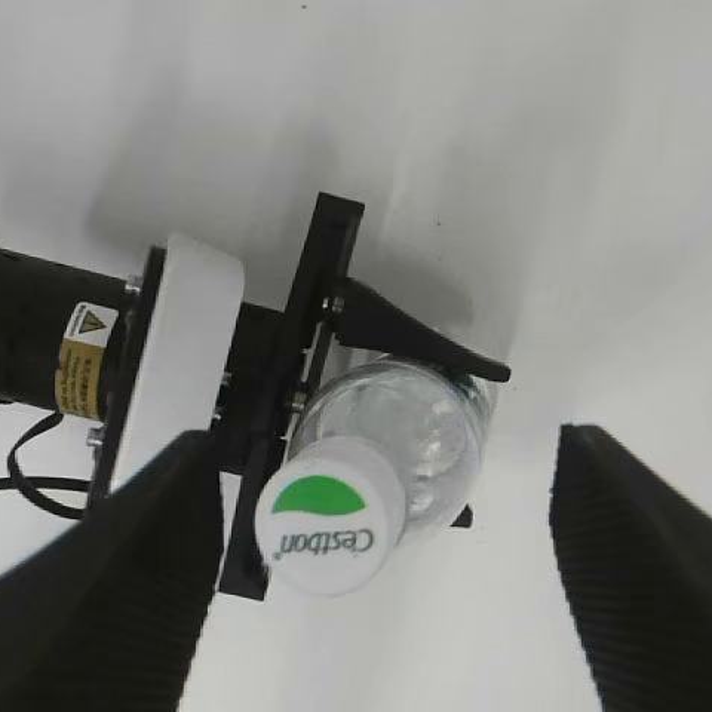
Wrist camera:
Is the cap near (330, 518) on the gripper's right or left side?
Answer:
Left.
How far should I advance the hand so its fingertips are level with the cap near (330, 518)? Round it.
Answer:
~2 centimeters.
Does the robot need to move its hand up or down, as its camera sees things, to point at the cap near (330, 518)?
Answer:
Down.
